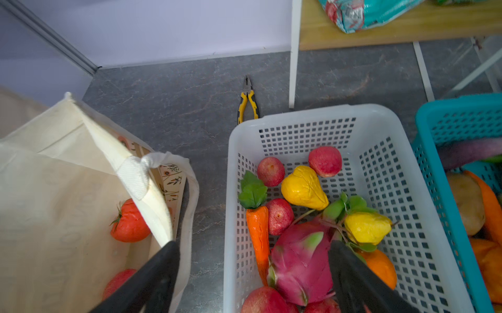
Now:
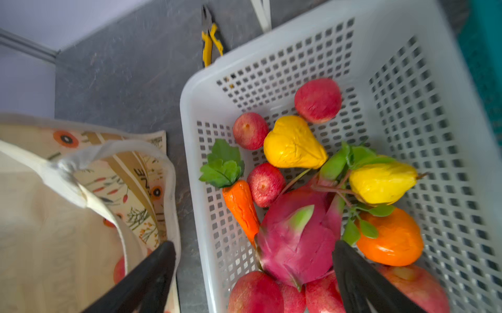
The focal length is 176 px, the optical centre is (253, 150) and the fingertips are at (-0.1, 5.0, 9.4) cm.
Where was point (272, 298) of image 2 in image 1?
[281, 310]
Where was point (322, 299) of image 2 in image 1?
out of view
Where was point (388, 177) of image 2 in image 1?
[373, 222]
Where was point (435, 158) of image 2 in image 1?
[402, 213]
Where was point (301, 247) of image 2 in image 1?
[311, 265]
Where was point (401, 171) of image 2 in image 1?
[381, 219]
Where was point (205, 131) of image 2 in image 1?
[241, 162]
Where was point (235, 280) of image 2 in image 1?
[248, 292]
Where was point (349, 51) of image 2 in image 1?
[349, 134]
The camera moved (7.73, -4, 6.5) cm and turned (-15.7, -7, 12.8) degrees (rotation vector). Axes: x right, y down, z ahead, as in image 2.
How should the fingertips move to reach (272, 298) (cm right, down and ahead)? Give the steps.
Same point in image 1: (281, 310)
Lens distortion: small
With the camera's turn undone = (281, 310) rotated by (15.7, 7, -12.8) degrees = (322, 232)
Parallax in y = 232 - 298 = -66 px
Pixels from centre = 232 - 150 = 82 px
Depth = (focal length * move down - pixels from centre * move ahead) / parallax = (176 * (-4) - 82 * 6.5) / (-66) = (-704 - 533) / (-66) = -1237 / (-66) = 18.7 cm
Right of the camera ≈ 2.1 cm
Down from the camera ≈ 14.7 cm
Offset = (right, down, depth) - fingertips = (2.1, 14.7, 18.7) - (-0.1, 5.0, 9.4) = (2.2, 9.7, 9.3) cm
If I closed now, would that point be between the fingertips? no
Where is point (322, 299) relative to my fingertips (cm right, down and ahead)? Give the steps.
Same point in image 1: out of view, so can't triangulate
Estimated depth ≈ 19.3 cm
Right of the camera ≈ 7.5 cm
Down from the camera ≈ 15.3 cm
Offset = (right, down, depth) - fingertips = (7.5, 15.3, 19.3) - (-0.1, 5.0, 9.4) = (7.6, 10.3, 9.9) cm
If I closed now, would that point be between the fingertips? no
